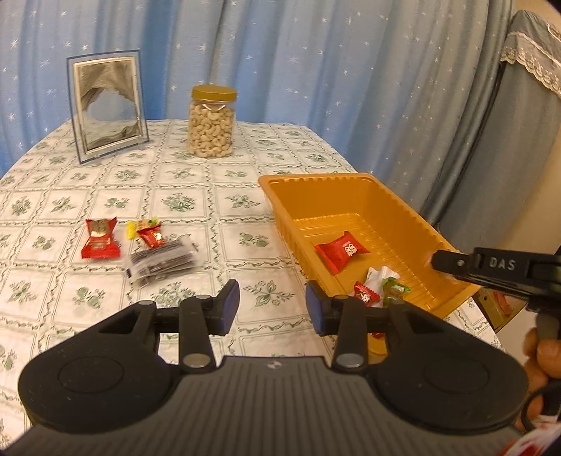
Question: Is the point at (283, 389) less than 3.7 in from the camera? Return JSON.
Answer: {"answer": true}

Question: How far are the point at (354, 120) and the point at (71, 227) from each other? (in inches) Return JSON.
Answer: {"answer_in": 38.5}

Question: How far is the point at (134, 255) from the point at (280, 240)? (in inches) Return JSON.
Answer: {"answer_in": 7.4}

Question: How far is the point at (186, 248) from me, looking through this camera? (in inches) Return JSON.
Answer: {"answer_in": 11.2}

Question: Hey, which is nearer the camera, the point at (280, 240) or the point at (354, 120)? Return JSON.
Answer: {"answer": "point at (280, 240)"}

Question: Guess how far the point at (134, 255) is from the lens. (in inches) Return JSON.
Answer: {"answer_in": 10.3}

Question: The point at (71, 227) closer than the point at (454, 153)? Return JSON.
Answer: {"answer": true}

Question: The point at (186, 248) to the point at (454, 153), how far? (in inches) Return JSON.
Answer: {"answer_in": 52.1}

